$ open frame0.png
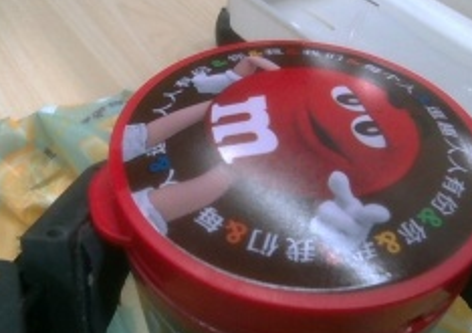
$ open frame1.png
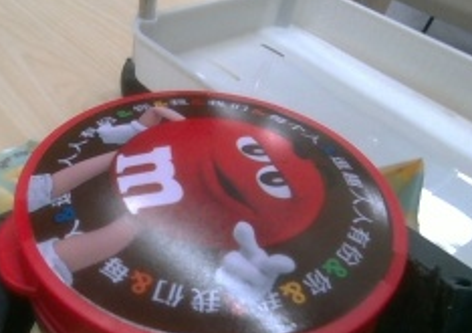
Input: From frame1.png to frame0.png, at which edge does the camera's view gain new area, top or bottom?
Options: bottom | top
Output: bottom
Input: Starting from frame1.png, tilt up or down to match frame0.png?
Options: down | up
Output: down
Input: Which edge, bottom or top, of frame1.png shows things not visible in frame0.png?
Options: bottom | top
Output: top
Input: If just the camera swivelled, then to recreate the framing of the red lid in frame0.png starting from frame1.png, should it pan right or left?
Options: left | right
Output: left
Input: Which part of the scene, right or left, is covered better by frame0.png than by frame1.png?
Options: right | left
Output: left
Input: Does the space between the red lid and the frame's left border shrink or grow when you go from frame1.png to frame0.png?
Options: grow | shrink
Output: grow
